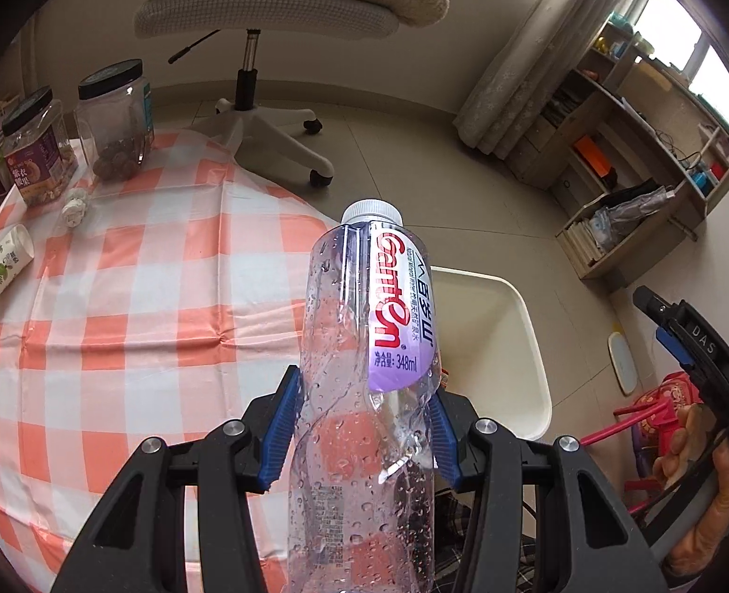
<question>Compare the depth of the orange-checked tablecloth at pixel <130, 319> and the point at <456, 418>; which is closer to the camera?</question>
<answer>point at <456, 418></answer>
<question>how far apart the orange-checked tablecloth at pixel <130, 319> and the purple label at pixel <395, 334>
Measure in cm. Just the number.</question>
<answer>25.4</answer>
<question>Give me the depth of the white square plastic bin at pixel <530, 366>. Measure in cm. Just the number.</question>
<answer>33.7</answer>
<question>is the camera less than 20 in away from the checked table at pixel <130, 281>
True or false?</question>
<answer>true</answer>
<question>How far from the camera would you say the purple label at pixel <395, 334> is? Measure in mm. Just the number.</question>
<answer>98</answer>
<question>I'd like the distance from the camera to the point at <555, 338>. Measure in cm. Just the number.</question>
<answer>77.1</answer>
